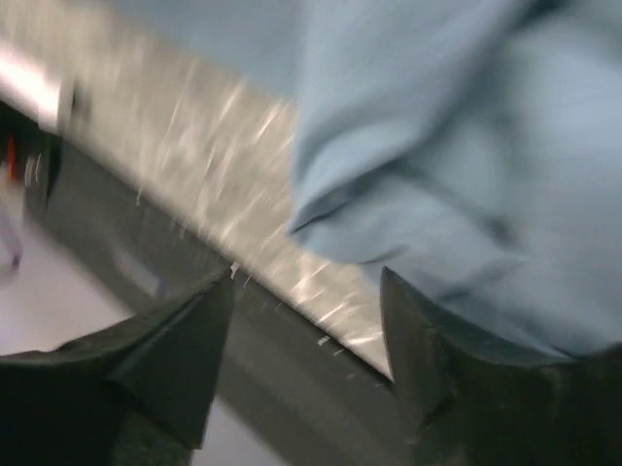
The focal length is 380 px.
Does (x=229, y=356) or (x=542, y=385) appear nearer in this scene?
(x=542, y=385)

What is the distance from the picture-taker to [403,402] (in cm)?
11.0

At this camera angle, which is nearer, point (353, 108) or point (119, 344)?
point (119, 344)

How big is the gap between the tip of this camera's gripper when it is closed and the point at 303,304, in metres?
0.099

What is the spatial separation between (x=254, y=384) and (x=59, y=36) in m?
0.320

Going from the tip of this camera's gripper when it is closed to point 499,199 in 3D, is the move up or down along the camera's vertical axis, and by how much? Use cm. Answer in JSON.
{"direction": "up", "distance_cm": 3.1}

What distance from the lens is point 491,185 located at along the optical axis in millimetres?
156

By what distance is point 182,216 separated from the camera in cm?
28.2

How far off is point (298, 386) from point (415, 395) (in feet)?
0.591

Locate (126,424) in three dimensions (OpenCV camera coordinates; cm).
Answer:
(-3.6, 3.6, 7.0)

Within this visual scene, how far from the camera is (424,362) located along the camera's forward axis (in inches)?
3.43

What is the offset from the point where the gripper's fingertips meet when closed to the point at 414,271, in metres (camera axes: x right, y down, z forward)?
(0.049, 0.000, 0.024)

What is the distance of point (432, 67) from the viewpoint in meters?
0.134

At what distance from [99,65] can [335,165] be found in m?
0.245

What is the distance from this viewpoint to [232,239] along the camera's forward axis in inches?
10.31

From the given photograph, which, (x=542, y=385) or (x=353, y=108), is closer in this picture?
(x=542, y=385)

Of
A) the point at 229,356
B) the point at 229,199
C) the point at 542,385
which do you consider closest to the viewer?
the point at 542,385

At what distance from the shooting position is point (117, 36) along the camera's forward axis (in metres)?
0.275

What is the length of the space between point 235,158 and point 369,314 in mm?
128

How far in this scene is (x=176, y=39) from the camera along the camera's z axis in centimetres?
24.7

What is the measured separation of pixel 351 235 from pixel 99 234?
0.877 ft

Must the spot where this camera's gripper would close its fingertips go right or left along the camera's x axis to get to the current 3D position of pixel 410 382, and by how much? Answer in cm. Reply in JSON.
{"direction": "right", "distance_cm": 3.0}

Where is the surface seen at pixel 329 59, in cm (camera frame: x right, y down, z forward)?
(0.4, -6.7, 14.9)

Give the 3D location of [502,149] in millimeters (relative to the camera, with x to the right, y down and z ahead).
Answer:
(73, -32, 150)

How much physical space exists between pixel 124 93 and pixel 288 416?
0.267 metres

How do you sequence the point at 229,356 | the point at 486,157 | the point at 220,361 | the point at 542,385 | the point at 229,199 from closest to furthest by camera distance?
1. the point at 542,385
2. the point at 220,361
3. the point at 486,157
4. the point at 229,199
5. the point at 229,356

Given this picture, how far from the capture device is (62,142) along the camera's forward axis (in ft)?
1.108
